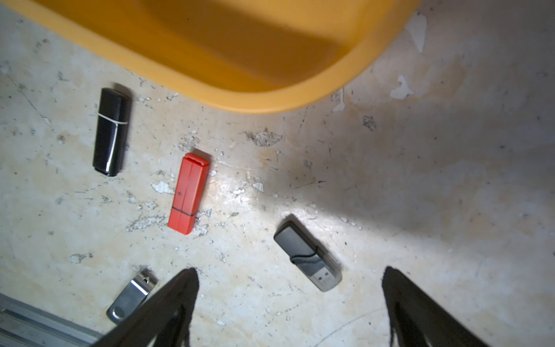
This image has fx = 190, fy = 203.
the grey drive located at (308,255) along-axis offset from the gripper tips (centimetres) ... 3.2
the grey drive located at (308,255) lateral side relative to the gripper ... right
